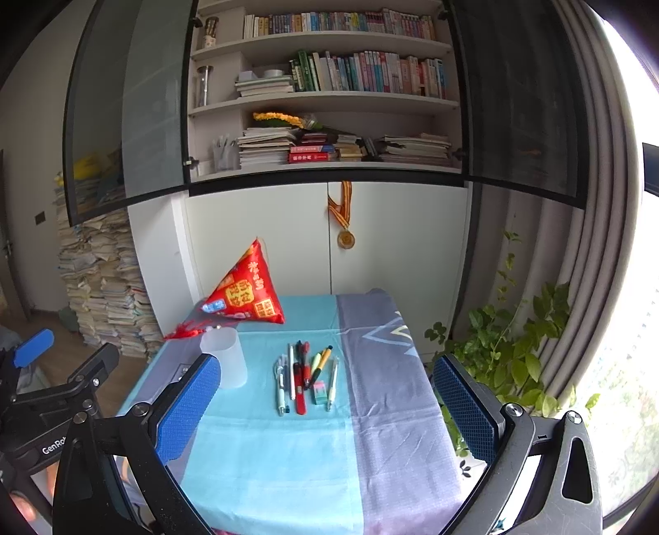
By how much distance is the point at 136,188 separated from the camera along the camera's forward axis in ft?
2.060

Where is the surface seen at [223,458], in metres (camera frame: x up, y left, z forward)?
(-0.261, 0.153, 0.282)

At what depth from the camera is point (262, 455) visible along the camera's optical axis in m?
0.296

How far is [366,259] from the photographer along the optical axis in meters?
0.906

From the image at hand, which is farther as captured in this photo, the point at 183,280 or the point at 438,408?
the point at 183,280

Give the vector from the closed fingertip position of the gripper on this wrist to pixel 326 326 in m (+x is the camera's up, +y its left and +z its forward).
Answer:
(-0.070, 0.003, 0.465)

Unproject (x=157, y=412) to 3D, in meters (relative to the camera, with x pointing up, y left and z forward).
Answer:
(-0.044, 0.057, 0.062)

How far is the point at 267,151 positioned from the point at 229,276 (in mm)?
495

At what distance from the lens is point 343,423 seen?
13.78 inches

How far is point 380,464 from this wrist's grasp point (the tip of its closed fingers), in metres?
0.273

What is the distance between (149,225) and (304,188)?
1.956ft

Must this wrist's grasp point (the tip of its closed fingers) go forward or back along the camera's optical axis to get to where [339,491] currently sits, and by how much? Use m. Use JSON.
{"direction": "forward", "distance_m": 0.116}

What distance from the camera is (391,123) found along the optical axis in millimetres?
961

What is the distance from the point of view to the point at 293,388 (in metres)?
0.418

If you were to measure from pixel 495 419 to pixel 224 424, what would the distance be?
0.404m

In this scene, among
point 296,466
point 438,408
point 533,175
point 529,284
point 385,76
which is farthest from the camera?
point 385,76

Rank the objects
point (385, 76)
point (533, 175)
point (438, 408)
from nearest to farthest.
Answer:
point (438, 408) < point (533, 175) < point (385, 76)

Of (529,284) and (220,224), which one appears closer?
(529,284)

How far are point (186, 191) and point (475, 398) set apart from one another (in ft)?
3.284

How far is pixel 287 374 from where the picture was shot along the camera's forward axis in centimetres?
45.2

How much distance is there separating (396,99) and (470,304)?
86.8 cm

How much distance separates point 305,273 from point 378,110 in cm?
76.9

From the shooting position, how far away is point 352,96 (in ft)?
2.287

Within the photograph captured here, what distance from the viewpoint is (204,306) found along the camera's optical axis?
21.75 inches

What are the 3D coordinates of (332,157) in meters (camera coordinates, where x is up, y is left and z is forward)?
(0.424, -0.018, 0.797)

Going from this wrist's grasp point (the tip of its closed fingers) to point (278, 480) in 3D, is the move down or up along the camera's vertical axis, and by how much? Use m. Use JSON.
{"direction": "down", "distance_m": 0.231}

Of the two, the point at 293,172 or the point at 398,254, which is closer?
the point at 293,172
